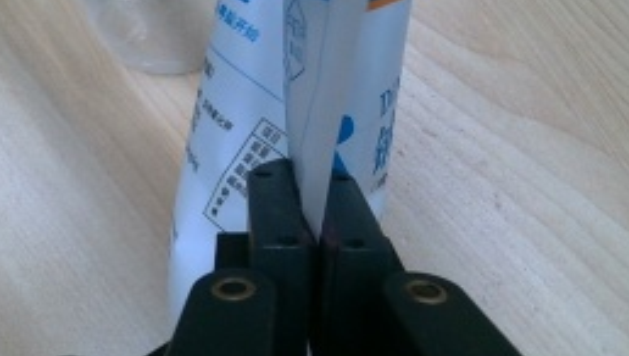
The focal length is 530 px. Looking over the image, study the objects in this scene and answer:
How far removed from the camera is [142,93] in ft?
0.745

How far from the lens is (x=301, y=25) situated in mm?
89

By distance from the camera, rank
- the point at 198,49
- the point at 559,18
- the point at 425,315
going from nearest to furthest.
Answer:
1. the point at 425,315
2. the point at 198,49
3. the point at 559,18

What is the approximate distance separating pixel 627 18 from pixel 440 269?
0.483 feet

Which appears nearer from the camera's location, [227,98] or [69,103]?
[227,98]

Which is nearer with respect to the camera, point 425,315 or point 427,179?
point 425,315

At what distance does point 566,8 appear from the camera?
0.851 ft

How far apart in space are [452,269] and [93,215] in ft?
0.507

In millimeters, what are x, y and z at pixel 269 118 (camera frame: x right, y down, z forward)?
(-11, -14, 125)

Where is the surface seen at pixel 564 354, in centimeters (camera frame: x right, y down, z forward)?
(10.4, 7.5, 23.5)

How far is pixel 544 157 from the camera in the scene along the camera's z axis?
24.7 cm

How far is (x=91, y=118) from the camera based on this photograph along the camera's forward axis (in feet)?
0.730

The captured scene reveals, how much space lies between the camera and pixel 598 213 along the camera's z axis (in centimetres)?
24.7

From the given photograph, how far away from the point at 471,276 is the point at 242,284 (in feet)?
0.593

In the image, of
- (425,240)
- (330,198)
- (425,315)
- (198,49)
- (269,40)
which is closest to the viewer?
(425,315)

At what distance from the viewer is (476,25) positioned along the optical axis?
253 millimetres

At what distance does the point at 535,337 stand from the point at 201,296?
20.4 centimetres

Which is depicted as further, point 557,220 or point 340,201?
point 557,220

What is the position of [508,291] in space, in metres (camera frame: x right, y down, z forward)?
(0.082, 0.049, 0.236)

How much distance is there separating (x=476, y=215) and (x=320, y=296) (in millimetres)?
170

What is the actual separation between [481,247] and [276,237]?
0.176 metres

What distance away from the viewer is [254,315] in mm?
66

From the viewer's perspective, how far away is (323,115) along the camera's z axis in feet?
0.296
